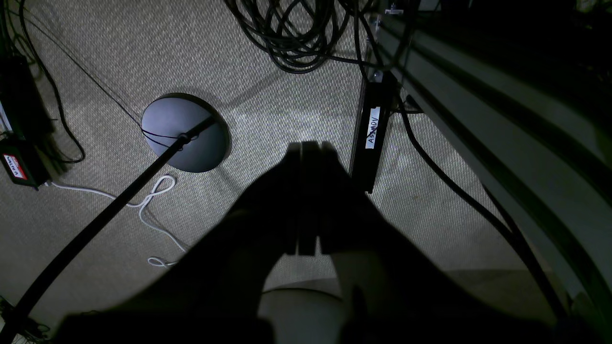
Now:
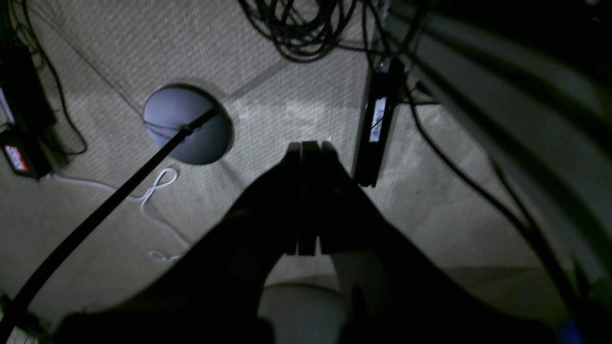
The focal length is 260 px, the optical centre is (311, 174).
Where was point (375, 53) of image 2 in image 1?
[368, 65]
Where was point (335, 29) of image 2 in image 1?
[330, 41]
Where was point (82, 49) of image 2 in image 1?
[80, 60]
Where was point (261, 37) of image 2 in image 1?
[257, 49]
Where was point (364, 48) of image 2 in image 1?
[358, 60]
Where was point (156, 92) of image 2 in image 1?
[154, 102]
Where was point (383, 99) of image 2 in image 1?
[377, 108]
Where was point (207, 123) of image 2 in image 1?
[204, 131]
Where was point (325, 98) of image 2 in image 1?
[321, 106]
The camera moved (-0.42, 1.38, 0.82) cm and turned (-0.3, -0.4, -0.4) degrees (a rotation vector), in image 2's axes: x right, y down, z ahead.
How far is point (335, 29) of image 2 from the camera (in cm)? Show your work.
Same point in image 1: (330, 41)
Lens distortion: small
Corrected for the turn = (330, 41) rotated by (0.3, 0.4, 0.4) degrees = (333, 39)
Disparity in y = 39 - 29 = 10 px
Pixels from centre = 39 - 174 = -135 px
Depth = (focal length * move down - pixels from centre * move ahead) / disparity = (260 * 1.38 - (-135) * 0.82) / 10 = (358.8 - (-110.7)) / 10 = 469.5 / 10 = 47.0 cm
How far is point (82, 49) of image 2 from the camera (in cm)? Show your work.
Same point in image 1: (80, 60)
Lens distortion: small
Corrected for the turn = (80, 60) rotated by (0.3, 0.4, 0.4) degrees = (83, 57)
Disparity in y = 57 - 49 = 8 px, too small to triangulate
Depth ≈ 53.8 cm
